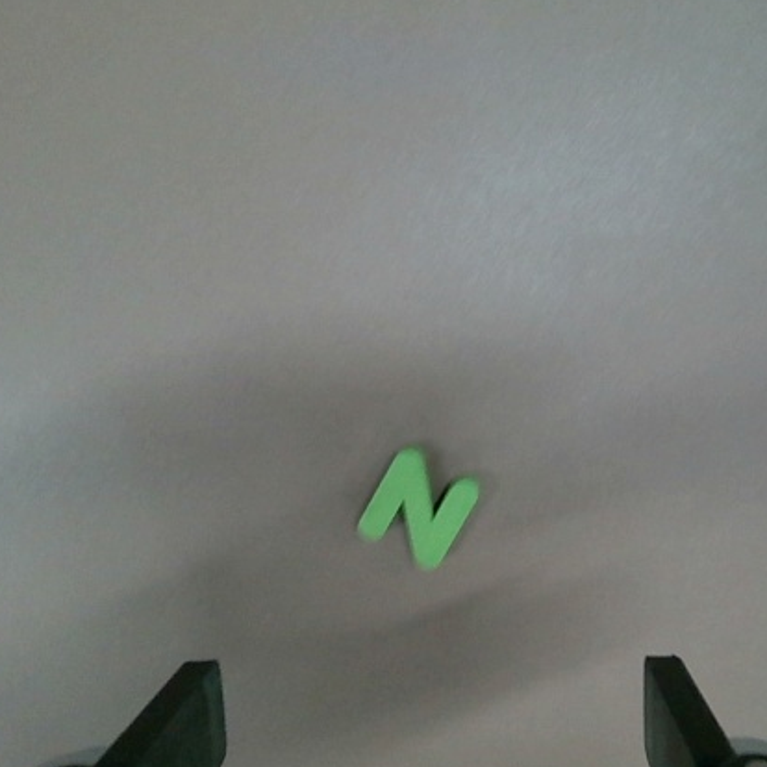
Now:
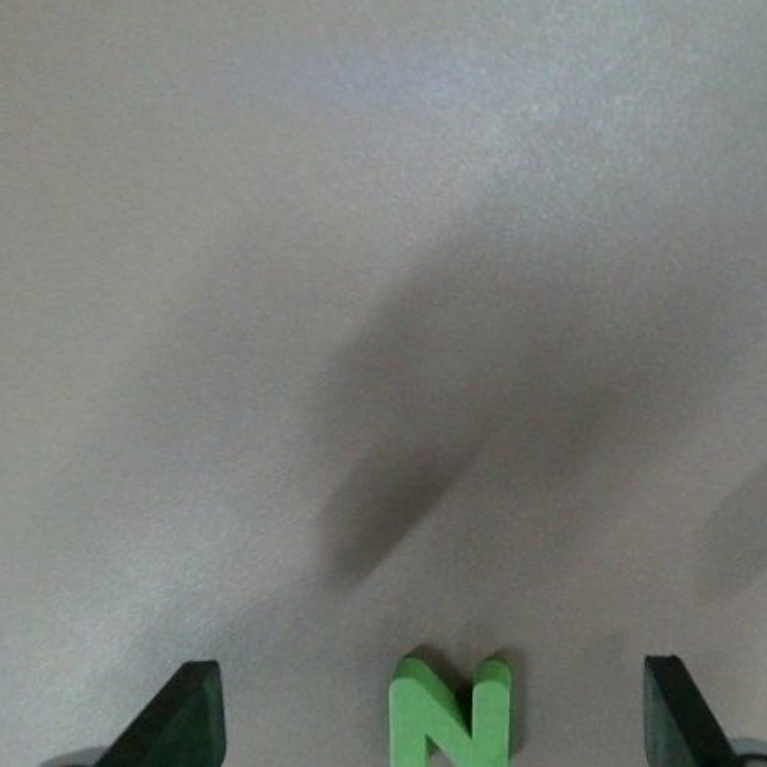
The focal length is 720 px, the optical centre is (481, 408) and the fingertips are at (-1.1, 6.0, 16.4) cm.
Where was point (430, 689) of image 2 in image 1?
[423, 469]
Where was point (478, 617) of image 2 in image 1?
[478, 438]
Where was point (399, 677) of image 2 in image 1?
[407, 448]
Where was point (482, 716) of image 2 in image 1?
[450, 505]
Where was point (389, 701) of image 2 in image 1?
[392, 462]
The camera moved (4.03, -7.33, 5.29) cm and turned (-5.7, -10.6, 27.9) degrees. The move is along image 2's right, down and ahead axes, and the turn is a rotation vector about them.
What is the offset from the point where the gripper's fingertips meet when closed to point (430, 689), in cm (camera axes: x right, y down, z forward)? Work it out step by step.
Match in image 1: (423, 469)
Lens distortion: small
With the camera's turn undone = (423, 469) rotated by (5.7, 10.6, -27.9) degrees = (570, 388)
Disparity in y = 388 − 689 = -301 px
Pixels from centre = 388 − 408 = -20 px
Depth = (focal length × move down − pixels from centre × move ahead) ÷ disparity = (720 × (-7.33) − (-20) × 5.29) ÷ (-301) = (-5277.6 − (-105.8)) ÷ (-301) = -5171.8 ÷ (-301) = 17.2 cm
Right of the camera = (x − centre x) × depth ÷ focal length = (430 − 481) × 17.2 ÷ 720 = -1.2 cm
Down from the camera = (y − centre y) × depth ÷ focal length = (689 − 408) × 17.2 ÷ 720 = 6.7 cm
Offset = (right, down, depth) − fingertips = (-1.2, 6.7, 17.2) − (-1.1, 6.0, 16.4) = (-0.1, 0.7, 0.8) cm
Between the fingers? maybe
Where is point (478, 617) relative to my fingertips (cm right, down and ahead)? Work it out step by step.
Match in image 1: (478, 438)
Lens distortion: small
With the camera's turn undone = (478, 438) rotated by (5.7, 10.6, -27.9) degrees = (605, 334)
Disparity in y = 334 − 617 = -283 px
Pixels from centre = 334 − 408 = -74 px
Depth = (focal length × move down − pixels from centre × move ahead) ÷ disparity = (720 × (-7.33) − (-74) × 5.29) ÷ (-283) = (-5277.6 − (-391.46)) ÷ (-283) = -4886.14 ÷ (-283) = 17.3 cm
Right of the camera = (x − centre x) × depth ÷ focal length = (478 − 481) × 17.3 ÷ 720 = -0.1 cm
Down from the camera = (y − centre y) × depth ÷ focal length = (617 − 408) × 17.3 ÷ 720 = 5.0 cm
Offset = (right, down, depth) − fingertips = (-0.1, 5.0, 17.3) − (-1.1, 6.0, 16.4) = (1.0, -1.0, 0.9) cm
Between the fingers? maybe
